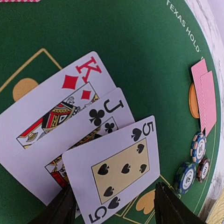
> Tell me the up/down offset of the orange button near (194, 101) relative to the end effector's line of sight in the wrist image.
2.0 cm up.
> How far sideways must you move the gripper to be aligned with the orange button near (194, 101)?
9.8 cm to the right.
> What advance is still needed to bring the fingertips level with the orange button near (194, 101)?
10.5 cm.
